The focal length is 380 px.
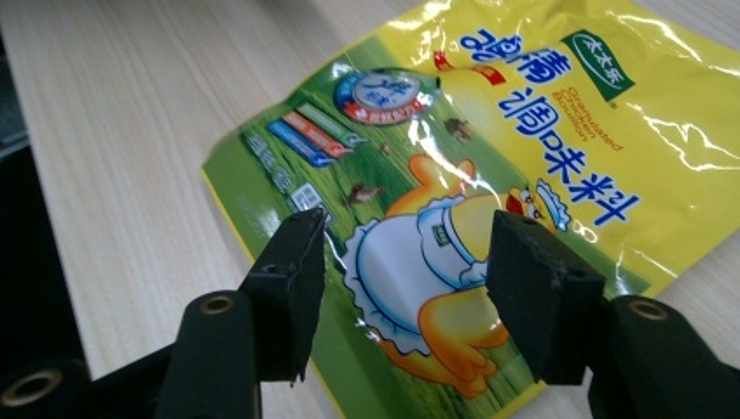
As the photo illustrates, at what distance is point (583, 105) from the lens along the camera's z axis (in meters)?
0.15

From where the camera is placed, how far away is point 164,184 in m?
0.17

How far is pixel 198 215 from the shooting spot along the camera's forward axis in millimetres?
158

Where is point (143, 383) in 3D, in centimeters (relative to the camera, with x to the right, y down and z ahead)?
(-3.6, 2.8, 6.1)

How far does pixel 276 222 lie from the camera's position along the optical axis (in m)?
0.13

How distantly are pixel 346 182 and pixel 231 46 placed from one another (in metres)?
0.12

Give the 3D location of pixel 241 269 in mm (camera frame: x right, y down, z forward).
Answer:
(-49, 23, 146)

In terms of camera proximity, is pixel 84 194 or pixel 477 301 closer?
pixel 477 301

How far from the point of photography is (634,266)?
0.12 m

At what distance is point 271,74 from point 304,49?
22mm

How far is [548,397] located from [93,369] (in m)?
0.15

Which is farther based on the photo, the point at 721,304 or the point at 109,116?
the point at 109,116

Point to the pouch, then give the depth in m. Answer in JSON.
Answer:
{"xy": [487, 131], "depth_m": 0.137}

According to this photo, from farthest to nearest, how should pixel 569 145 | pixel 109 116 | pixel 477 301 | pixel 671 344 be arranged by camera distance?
pixel 109 116 → pixel 569 145 → pixel 477 301 → pixel 671 344

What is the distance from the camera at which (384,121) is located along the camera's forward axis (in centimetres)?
14.3

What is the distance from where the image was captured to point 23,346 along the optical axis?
0.787 ft

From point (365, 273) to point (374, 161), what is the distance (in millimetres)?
40

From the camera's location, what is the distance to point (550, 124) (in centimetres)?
14.0
